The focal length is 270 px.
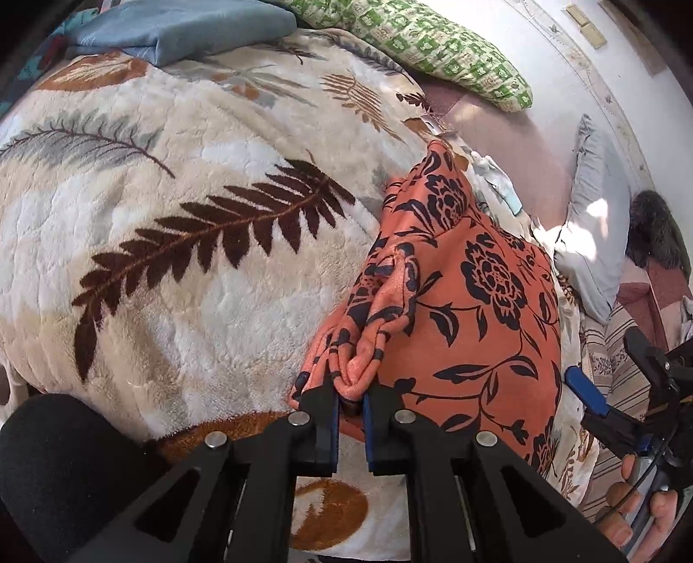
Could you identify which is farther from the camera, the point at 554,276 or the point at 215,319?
the point at 554,276

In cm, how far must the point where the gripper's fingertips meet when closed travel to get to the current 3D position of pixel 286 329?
3.6

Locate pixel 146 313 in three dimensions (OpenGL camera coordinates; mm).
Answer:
(-93, -7, -98)

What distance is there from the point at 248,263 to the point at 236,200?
0.142 feet

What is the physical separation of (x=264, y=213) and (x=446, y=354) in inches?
5.24

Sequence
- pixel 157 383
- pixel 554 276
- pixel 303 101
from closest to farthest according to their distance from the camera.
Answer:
pixel 157 383 → pixel 303 101 → pixel 554 276

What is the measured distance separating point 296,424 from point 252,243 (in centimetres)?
10.4

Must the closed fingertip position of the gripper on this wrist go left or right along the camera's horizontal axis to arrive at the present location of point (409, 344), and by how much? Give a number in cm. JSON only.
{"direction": "right", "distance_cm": 3.0}

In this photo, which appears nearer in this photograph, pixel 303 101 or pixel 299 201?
pixel 299 201

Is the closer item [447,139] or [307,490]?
[307,490]

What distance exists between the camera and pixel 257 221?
0.148m

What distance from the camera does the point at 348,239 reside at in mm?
185

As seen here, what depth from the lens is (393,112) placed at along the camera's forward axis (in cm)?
35.5

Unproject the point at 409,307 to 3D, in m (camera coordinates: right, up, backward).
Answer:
(0.028, -0.004, -0.116)

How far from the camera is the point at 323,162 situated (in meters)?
0.207

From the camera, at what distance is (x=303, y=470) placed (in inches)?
2.56

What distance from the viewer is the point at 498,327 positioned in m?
0.150

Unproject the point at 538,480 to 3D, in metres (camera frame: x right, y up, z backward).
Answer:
(0.050, -0.047, -0.042)

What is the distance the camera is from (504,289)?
17.0 cm

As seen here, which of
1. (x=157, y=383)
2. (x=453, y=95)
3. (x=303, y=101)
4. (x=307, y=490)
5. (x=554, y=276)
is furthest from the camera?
(x=554, y=276)

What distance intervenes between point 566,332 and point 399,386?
61.6 centimetres

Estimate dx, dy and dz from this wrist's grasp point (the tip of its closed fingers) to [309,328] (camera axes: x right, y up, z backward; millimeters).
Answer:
(-19, 18, -14)

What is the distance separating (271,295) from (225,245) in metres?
0.038

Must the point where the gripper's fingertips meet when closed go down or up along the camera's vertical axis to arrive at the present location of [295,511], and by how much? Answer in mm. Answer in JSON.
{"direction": "down", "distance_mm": 83}

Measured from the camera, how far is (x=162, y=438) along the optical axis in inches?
3.42

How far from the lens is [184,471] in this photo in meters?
0.049

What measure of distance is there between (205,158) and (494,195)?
0.540 m
